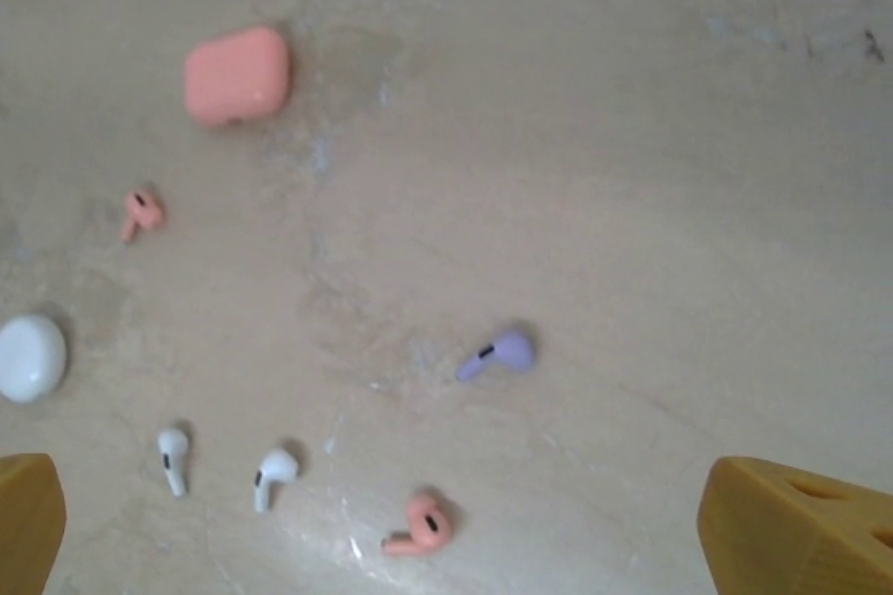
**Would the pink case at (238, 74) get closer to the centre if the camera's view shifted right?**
no

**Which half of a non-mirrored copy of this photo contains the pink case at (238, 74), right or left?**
left

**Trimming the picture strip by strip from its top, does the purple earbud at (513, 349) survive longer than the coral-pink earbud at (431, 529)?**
no

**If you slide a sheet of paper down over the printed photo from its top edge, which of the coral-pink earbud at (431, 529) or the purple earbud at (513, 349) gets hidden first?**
the purple earbud

